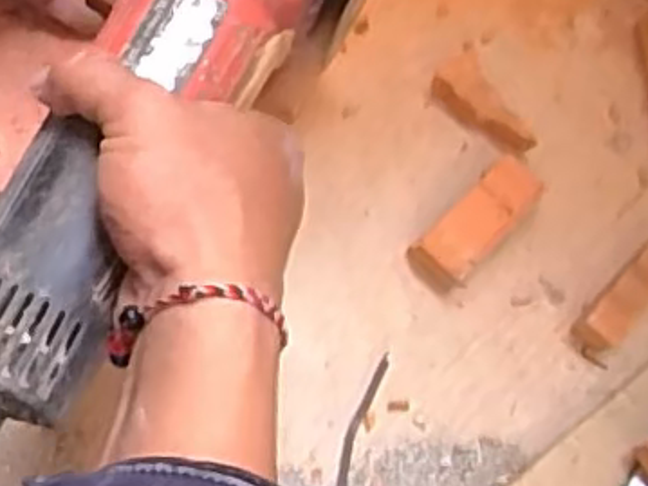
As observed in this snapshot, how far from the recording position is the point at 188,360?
0.284 metres

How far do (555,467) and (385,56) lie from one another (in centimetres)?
20.3

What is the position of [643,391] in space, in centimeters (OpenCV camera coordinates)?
(13.9, 6.5, 46.8)

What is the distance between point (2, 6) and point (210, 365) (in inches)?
9.20

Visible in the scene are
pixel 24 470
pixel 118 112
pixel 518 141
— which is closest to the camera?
pixel 118 112

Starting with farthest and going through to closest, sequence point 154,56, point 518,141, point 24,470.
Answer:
point 518,141
point 24,470
point 154,56

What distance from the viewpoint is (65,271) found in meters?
0.321

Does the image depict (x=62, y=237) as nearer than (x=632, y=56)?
Yes

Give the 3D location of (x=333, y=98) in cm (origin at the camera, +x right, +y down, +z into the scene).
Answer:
(0.4, -6.7, 49.0)

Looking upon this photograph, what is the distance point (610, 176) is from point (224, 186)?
0.246 m

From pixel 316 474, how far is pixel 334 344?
57mm

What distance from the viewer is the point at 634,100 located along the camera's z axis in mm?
503

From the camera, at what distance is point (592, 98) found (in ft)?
1.642

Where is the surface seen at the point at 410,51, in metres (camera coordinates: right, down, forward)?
(0.041, -0.091, 0.504)

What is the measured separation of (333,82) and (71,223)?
0.657 ft

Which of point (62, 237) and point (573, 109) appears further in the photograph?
point (573, 109)

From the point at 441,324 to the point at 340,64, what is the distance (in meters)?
0.131

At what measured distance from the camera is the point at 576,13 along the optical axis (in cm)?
51.3

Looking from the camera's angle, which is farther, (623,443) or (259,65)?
(623,443)

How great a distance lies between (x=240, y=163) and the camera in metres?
0.319

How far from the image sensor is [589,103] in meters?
0.499

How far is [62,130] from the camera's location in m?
0.340

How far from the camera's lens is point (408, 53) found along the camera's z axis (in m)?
0.503
